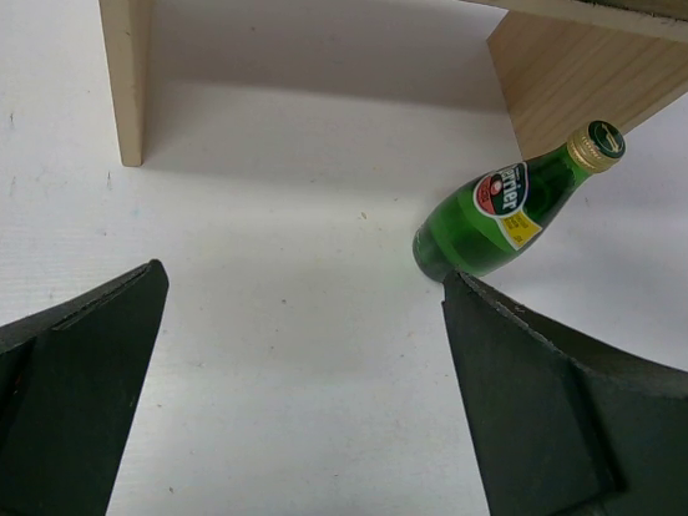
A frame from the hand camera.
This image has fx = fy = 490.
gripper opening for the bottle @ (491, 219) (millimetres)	50
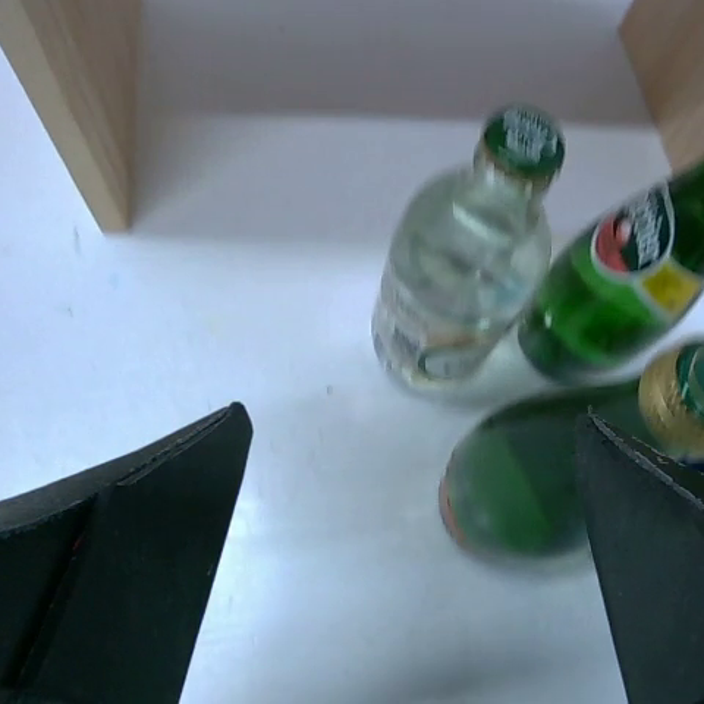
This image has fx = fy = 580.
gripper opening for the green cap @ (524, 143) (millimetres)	26
